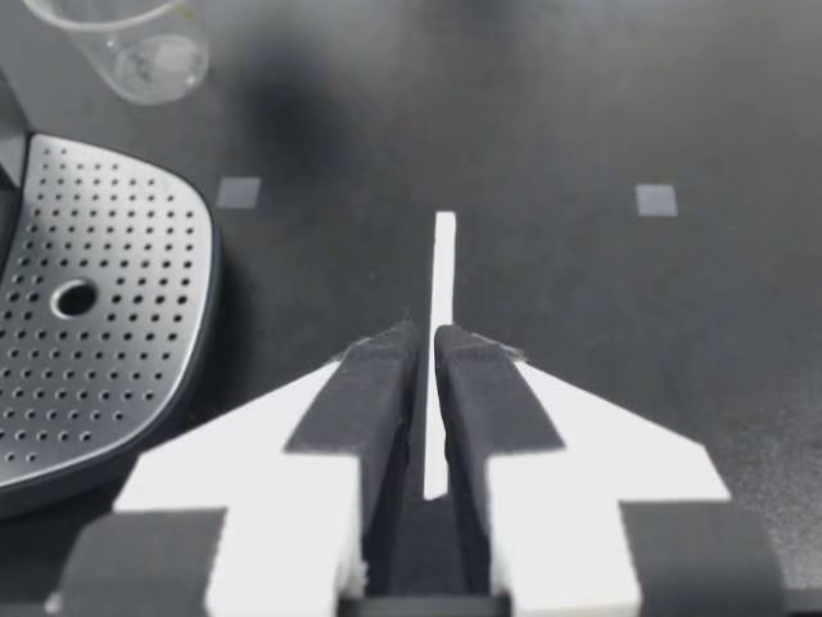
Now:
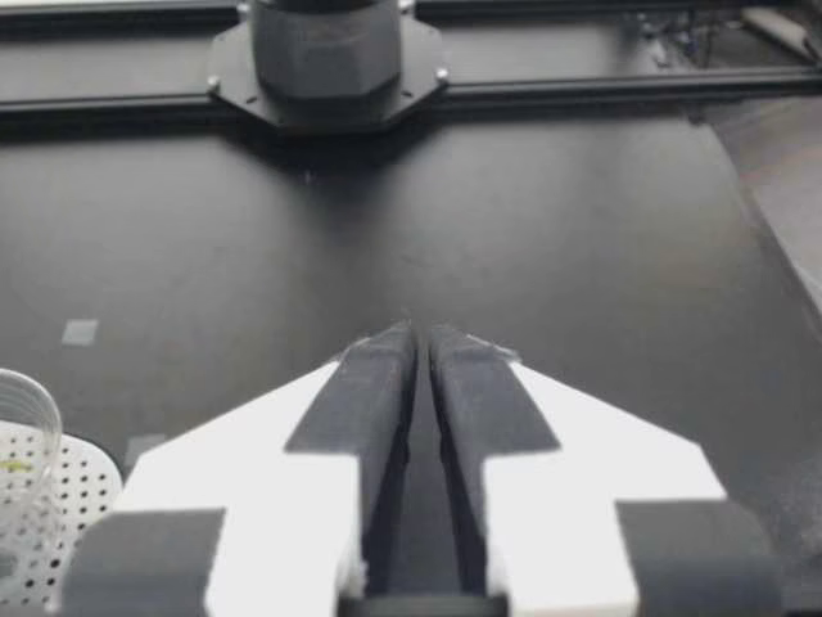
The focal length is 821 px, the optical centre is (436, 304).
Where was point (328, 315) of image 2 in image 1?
[448, 61]
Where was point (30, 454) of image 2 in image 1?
[114, 182]
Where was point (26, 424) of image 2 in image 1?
[111, 150]
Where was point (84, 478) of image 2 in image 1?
[170, 214]
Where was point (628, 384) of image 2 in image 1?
[795, 174]
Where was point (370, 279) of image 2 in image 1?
[500, 24]
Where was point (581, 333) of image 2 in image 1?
[745, 109]
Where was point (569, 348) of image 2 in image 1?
[729, 126]
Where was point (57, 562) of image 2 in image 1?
[140, 299]
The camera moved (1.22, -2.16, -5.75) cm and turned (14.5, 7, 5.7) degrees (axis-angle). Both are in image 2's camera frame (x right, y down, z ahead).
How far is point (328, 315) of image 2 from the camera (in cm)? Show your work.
Match in image 1: (448, 61)
Lens distortion: small
With the camera's turn undone = (448, 61) rotated by (-14.5, -7, -5.7) degrees = (335, 279)
Shift in y = 279 - 315 = -36 px
Pixels from centre = 279 - 304 = -25 px
Depth = (focal length · move down - pixels from centre · move ahead) / shift = (821 · (-2.16) - (-25) · (-5.75)) / (-36) = (-1773.36 - 143.75) / (-36) = -1917.11 / (-36) = 53.3 cm
